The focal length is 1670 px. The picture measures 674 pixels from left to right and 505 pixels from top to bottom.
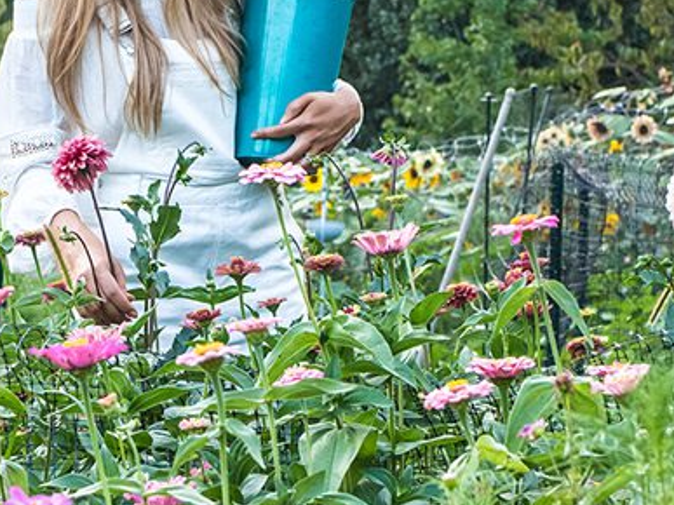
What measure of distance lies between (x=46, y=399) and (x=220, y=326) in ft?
0.97

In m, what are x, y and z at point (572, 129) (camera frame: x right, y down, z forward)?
(0.98, -0.52, 7.04)

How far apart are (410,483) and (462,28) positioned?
14218 millimetres

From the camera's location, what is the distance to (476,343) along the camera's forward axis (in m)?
2.09

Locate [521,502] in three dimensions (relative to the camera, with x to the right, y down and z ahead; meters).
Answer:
(0.17, 0.23, 1.55)

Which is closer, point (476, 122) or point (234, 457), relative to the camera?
point (234, 457)

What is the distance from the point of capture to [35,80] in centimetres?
255

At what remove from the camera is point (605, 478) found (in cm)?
141

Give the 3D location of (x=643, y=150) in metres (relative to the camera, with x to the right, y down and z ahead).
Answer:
(1.25, -0.42, 6.91)

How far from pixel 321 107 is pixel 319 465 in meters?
0.91

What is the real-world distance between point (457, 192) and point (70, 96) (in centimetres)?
400

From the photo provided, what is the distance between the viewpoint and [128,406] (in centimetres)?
175

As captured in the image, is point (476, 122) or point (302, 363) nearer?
point (302, 363)

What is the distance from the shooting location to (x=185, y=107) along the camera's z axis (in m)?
2.55

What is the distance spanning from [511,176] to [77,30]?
12.5 ft

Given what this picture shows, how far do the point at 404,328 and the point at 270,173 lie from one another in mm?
232

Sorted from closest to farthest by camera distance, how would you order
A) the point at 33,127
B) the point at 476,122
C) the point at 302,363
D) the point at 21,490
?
the point at 21,490, the point at 302,363, the point at 33,127, the point at 476,122

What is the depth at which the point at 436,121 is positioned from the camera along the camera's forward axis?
14.0m

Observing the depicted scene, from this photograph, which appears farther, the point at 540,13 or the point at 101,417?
the point at 540,13

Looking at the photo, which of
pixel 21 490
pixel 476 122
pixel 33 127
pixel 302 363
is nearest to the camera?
pixel 21 490

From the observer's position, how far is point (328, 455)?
1575 millimetres

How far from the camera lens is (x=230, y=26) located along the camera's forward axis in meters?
2.59

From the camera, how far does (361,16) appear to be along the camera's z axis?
16.8 meters
